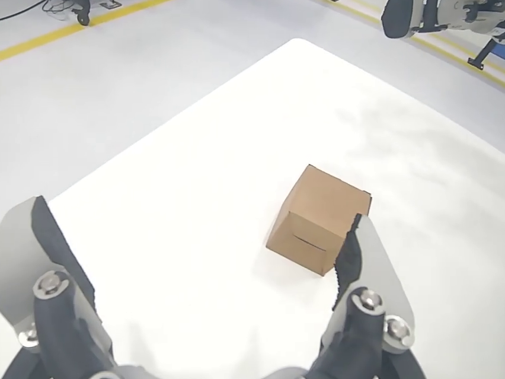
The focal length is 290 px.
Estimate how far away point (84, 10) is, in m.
1.694
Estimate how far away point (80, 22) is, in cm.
174.9
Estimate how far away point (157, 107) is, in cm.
140.3
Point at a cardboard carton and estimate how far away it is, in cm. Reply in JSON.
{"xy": [319, 209], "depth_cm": 30.0}
